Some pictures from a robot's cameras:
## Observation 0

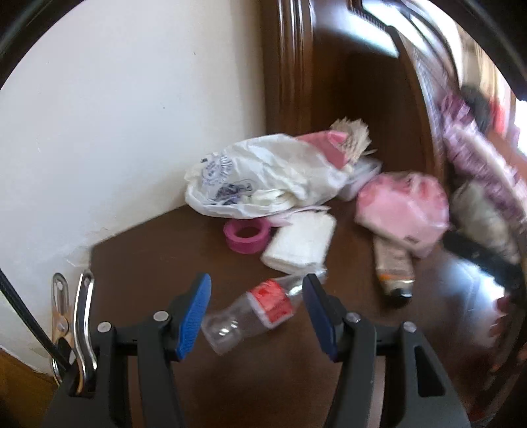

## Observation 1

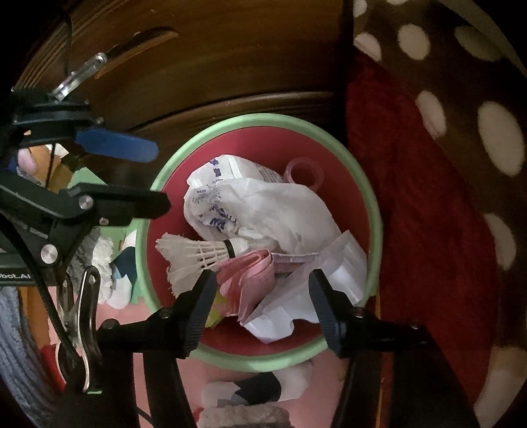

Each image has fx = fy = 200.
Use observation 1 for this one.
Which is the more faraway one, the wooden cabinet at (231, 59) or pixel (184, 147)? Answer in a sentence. Pixel (184, 147) is the farther one.
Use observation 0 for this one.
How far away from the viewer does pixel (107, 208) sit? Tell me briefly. Approximately 21.8 centimetres.
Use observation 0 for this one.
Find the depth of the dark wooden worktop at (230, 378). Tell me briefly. Roughly 11.3 centimetres from the viewpoint.
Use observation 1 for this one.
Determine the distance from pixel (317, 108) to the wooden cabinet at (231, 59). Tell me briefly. 12.1 centimetres
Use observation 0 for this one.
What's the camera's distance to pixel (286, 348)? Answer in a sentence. I'd say 12.8 centimetres.
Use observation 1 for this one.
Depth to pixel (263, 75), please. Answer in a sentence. That's 17.2 centimetres.
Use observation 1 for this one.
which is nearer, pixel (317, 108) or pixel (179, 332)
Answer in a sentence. Pixel (179, 332) sits closer.
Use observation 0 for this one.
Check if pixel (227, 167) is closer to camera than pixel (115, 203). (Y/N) Y
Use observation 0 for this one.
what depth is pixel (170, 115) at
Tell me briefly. Roughly 19.1 centimetres from the viewpoint.
